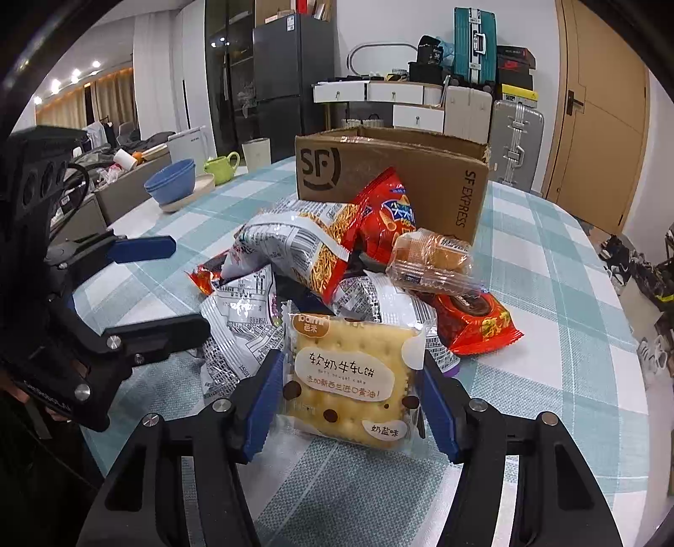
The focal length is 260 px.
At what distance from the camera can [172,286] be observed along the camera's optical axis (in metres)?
0.224

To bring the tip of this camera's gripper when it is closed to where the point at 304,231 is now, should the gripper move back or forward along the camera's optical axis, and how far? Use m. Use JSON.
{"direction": "forward", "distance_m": 0.021}

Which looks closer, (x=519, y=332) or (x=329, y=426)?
(x=329, y=426)

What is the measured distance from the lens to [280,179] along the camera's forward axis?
1.483 feet

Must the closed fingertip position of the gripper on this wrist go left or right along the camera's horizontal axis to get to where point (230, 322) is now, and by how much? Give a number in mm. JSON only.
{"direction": "left", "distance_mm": 66}

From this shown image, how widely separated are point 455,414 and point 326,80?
247.4 cm

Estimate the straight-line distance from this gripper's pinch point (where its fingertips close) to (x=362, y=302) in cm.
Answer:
3.4

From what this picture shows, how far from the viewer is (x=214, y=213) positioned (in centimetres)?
35.3

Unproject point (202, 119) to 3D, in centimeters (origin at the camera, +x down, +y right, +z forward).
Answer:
(-204.4, -174.3, 219.7)

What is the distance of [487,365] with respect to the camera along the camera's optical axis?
15.7 cm

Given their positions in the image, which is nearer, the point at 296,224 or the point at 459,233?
the point at 296,224

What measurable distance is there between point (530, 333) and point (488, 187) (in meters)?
0.389

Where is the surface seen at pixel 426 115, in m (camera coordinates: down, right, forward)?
(-1.162, 0.510, 1.367)

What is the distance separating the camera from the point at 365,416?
0.315ft

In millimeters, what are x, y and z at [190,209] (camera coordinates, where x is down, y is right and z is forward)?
(-145, -281, 379)

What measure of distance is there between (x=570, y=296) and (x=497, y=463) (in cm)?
25.9

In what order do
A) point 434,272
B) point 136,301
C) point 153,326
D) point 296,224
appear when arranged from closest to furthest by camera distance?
point 153,326 < point 434,272 < point 296,224 < point 136,301

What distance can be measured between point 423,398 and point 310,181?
0.820 feet

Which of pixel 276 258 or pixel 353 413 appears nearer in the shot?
pixel 353 413

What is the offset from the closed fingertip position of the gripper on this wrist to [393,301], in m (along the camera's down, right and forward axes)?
(-0.031, 0.023, 0.008)

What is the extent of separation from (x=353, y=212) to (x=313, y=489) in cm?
17.8

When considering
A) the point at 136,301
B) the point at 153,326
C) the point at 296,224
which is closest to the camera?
the point at 153,326

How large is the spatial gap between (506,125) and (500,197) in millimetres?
1324

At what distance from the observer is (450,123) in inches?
52.04

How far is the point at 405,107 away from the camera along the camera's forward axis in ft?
4.540

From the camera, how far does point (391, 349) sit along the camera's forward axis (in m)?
0.099

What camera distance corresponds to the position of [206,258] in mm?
258
